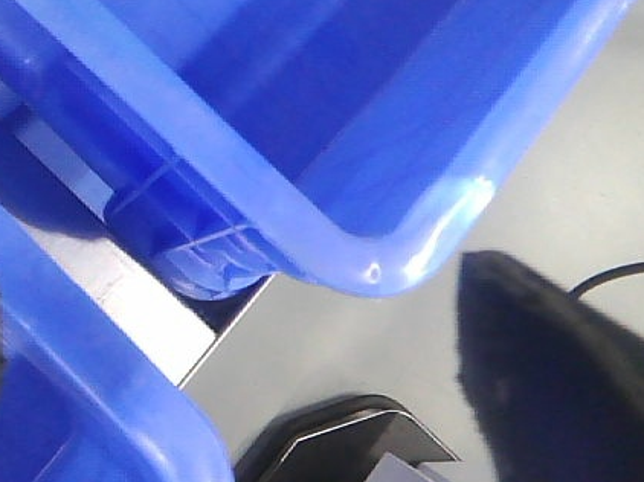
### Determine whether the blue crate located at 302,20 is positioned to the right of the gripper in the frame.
Yes.

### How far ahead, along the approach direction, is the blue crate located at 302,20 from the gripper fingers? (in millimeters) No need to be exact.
About 285 mm.

